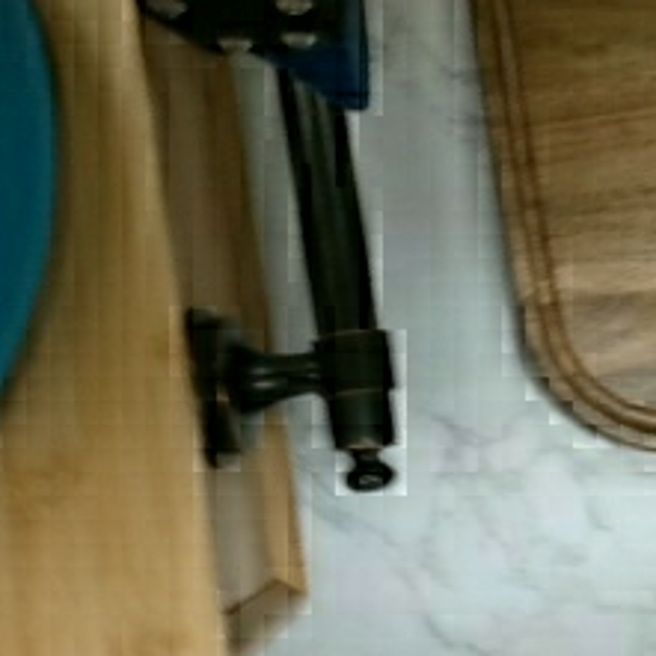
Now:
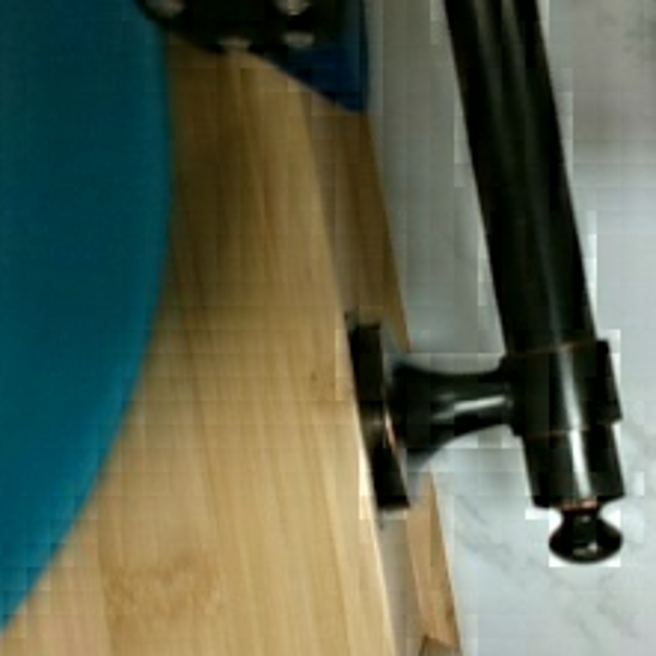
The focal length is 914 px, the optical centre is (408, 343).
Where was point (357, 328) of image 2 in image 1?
[193, 311]
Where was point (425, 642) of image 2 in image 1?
[275, 583]
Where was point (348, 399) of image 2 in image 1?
[179, 353]
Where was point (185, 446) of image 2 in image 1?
[66, 385]
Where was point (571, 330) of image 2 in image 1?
[362, 322]
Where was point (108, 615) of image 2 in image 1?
[6, 501]
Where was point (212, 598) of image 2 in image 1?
[79, 489]
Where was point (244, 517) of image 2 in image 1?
[104, 433]
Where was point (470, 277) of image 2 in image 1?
hidden
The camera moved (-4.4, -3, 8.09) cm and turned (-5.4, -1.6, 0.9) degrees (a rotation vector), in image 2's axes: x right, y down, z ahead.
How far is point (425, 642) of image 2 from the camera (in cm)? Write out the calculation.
Match in image 1: (275, 583)
Lens distortion: small
Corrected for the turn = (275, 583) rotated by (5.4, 1.6, -0.9) degrees = (306, 494)
Disparity in y = 494 - 642 = -148 px
Pixels from centre = 494 - 343 = 151 px
Depth = (focal length · move down - pixels from centre · move ahead) / disparity = (914 · (-3) - 151 · 8.09) / (-148) = (-2742 - 1221.59) / (-148) = -3963.59 / (-148) = 26.8 cm
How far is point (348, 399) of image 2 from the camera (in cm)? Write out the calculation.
Match in image 1: (179, 353)
Lens distortion: small
Corrected for the turn = (179, 353) rotated by (5.4, 1.6, -0.9) degrees = (205, 270)
Disparity in x = 205 - 348 = -143 px
Pixels from centre = 205 - 408 = -203 px
Depth = (focal length · move right - pixels from centre · move ahead) / disparity = (914 · (-4.4) - (-203) · 8.09) / (-143) = (-4021.6 - (-1642.27)) / (-143) = -2379.33 / (-143) = 16.6 cm
